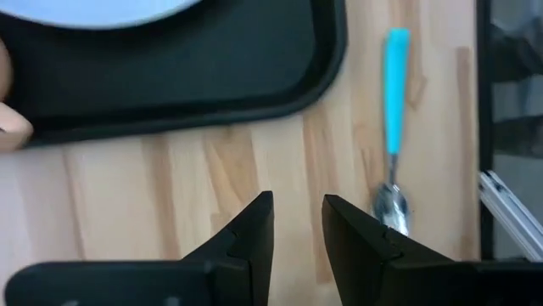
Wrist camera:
how much distance between gripper fingers and the tray at (x=234, y=62)
I need it in meters. Just the number.
0.154
How should the jaws travel relative to themselves to get to the teal-handled utensil (meters)? Just the number. Positive means left and up and forward.
-0.102, -0.081, 0.135
